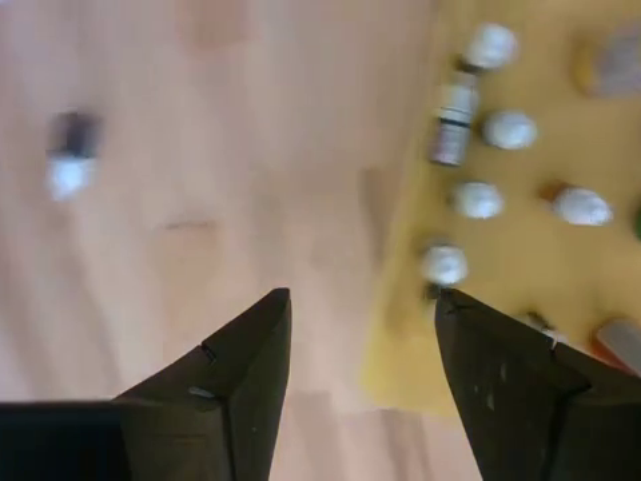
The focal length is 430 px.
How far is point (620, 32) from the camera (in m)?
0.19
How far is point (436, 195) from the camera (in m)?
0.25
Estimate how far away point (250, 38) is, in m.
0.24
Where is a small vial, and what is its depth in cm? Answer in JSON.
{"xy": [510, 132], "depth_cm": 20.1}
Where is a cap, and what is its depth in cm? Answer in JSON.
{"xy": [492, 48], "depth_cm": 19.4}
